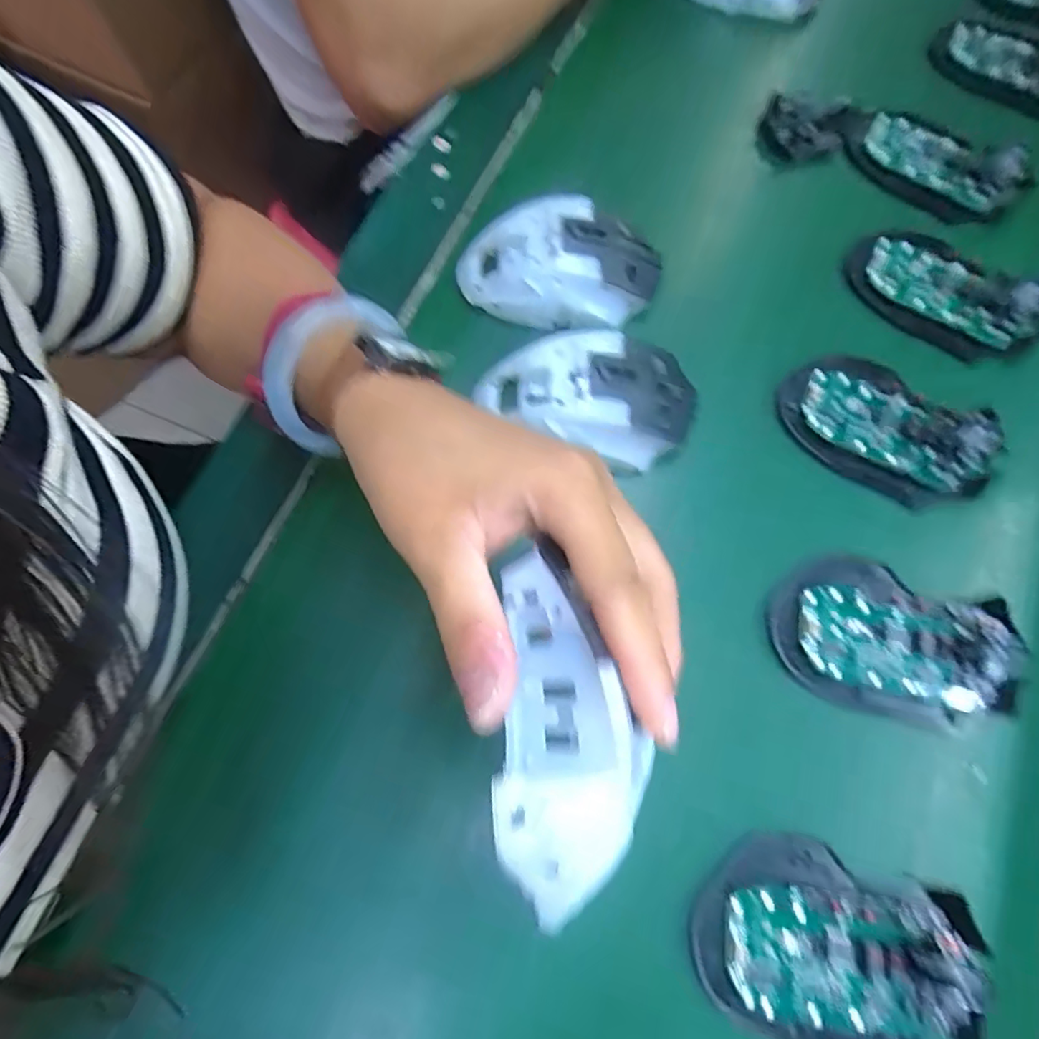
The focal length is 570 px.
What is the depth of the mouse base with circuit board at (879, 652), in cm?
27.8
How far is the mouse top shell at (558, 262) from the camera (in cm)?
33.0
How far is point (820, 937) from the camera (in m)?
0.220
